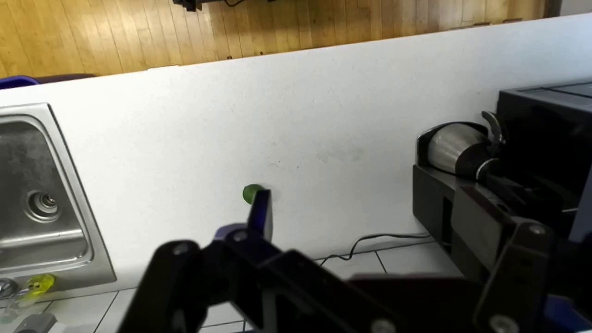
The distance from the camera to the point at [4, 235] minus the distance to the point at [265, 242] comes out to 33.3 inches.
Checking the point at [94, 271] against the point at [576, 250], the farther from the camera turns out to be the point at [94, 271].
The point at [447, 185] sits 32.5 inches from the camera.
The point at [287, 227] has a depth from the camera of 39.9 inches.
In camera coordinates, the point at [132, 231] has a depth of 38.5 inches.
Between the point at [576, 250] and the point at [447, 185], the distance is 30.1 inches.
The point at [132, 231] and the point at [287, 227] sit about 17.6 inches from each other.
